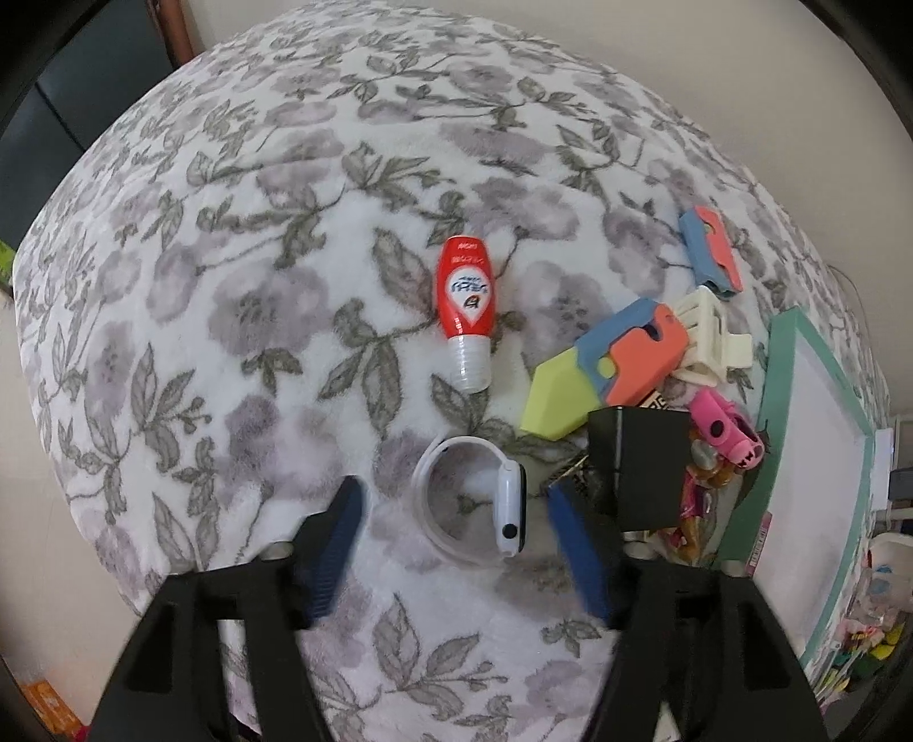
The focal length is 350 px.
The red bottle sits 0.16 m from the camera.
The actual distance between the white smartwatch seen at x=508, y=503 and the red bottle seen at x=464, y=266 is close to 0.11 m.
